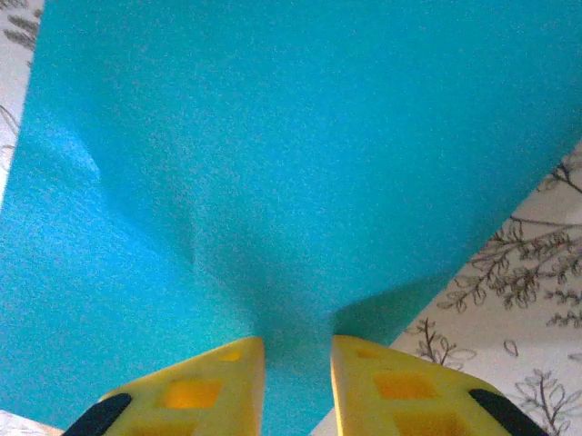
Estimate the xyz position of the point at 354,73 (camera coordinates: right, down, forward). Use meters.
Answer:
(0.011, -0.027, 0.065)

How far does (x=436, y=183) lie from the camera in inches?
2.84

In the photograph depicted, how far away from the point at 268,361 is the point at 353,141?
0.207 ft

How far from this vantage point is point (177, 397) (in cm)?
7.0

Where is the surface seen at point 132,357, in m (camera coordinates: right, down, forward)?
(-0.046, 0.040, 0.100)

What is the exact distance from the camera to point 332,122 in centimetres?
6.9

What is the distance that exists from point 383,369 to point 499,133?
5.1 cm

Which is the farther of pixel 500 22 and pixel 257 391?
pixel 257 391

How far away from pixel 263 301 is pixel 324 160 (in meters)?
0.04

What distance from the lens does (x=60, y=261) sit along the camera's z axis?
8.9cm

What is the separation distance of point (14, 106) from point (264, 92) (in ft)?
0.20

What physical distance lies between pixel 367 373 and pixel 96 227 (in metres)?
0.07

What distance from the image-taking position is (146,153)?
76 mm

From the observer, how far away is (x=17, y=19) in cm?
7.5

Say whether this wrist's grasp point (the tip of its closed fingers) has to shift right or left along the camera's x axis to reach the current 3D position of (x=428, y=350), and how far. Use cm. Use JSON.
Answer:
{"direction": "right", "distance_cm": 3.4}

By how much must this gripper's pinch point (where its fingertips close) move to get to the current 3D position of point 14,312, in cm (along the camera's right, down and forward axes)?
(-7.8, -1.0, 0.3)

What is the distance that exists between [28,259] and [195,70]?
66 millimetres

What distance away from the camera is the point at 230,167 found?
0.07 meters

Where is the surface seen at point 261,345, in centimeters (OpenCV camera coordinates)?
(-0.8, 3.1, 8.6)

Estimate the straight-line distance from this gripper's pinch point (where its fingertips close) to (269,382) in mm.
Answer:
15

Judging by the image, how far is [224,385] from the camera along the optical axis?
0.07 meters

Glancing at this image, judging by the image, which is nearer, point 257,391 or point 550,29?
point 550,29

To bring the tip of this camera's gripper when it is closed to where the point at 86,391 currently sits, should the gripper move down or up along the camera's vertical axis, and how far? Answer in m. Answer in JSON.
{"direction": "down", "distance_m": 0.017}

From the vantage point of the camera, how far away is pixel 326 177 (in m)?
0.07
